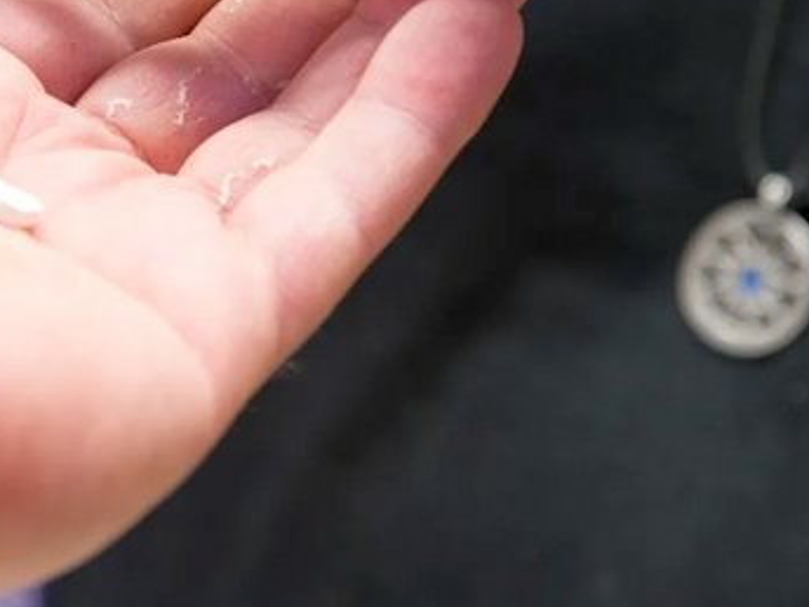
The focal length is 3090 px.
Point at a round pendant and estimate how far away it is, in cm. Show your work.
Pixel: (751, 278)
Opposite edges: (720, 351), (779, 205)
Apparent size = sqrt((779 - 720)^2 + (351 - 205)^2) = 157 px
True size ≈ 2.7 cm
Depth = focal length * true size / apparent size = 3090 * 2.7 / 157 = 53.1 cm
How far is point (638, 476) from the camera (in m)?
0.53
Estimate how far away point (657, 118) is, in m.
0.54
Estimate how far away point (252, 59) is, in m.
0.46
